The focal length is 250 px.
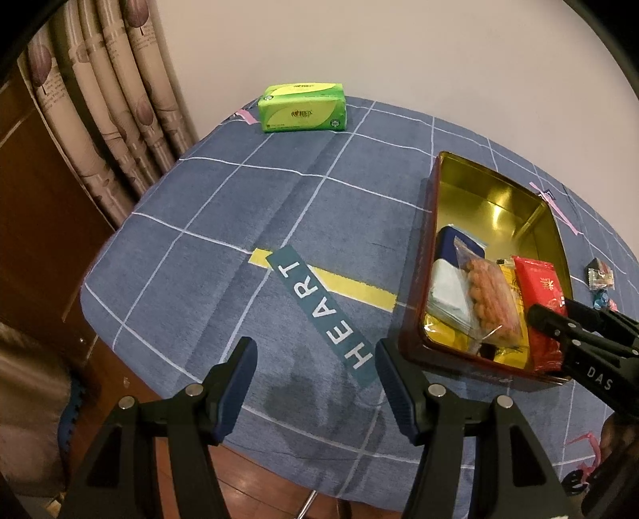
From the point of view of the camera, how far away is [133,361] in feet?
0.578

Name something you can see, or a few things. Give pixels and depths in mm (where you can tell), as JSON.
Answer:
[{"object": "curtain", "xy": [115, 119]}, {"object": "round table", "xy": [247, 207], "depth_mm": 259}]

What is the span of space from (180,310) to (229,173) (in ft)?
0.640

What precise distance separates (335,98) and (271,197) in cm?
19.1

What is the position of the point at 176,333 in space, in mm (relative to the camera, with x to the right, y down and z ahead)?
(-125, 52, 191)

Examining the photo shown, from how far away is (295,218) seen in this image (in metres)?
0.248

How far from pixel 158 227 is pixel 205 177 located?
0.097 meters

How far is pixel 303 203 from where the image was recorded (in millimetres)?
258

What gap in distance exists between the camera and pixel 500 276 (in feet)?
0.519

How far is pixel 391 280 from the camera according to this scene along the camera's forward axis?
211mm

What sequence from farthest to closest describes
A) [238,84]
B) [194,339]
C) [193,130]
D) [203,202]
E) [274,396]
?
1. [193,130]
2. [238,84]
3. [203,202]
4. [194,339]
5. [274,396]

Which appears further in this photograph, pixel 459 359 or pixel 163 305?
pixel 163 305

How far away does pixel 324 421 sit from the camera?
15.6cm

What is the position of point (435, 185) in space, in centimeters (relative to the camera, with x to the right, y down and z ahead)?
(11.9, -8.8, 20.9)

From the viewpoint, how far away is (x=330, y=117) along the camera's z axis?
0.319m

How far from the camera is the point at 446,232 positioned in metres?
0.214

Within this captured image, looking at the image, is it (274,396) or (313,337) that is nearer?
(274,396)

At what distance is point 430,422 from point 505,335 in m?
0.118
